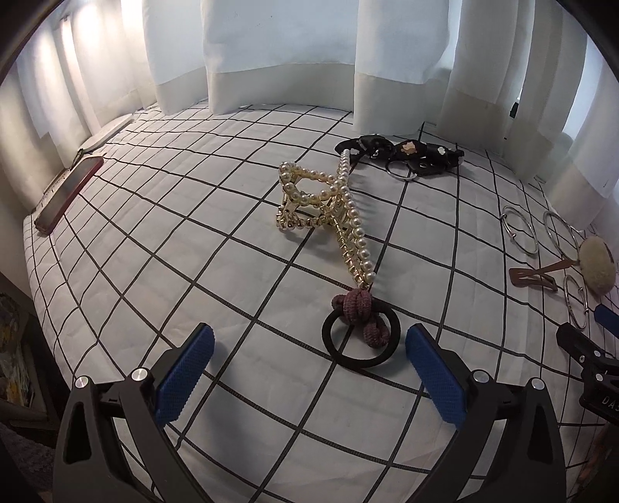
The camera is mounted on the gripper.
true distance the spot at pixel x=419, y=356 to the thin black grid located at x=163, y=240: 7 in
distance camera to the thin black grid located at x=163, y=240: 6 in
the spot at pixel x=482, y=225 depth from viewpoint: 6 in
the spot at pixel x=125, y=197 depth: 7 in
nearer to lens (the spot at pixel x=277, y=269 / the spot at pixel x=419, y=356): the spot at pixel x=419, y=356
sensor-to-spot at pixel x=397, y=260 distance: 5 in
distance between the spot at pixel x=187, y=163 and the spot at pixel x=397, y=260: 9 in
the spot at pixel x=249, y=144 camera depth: 9 in
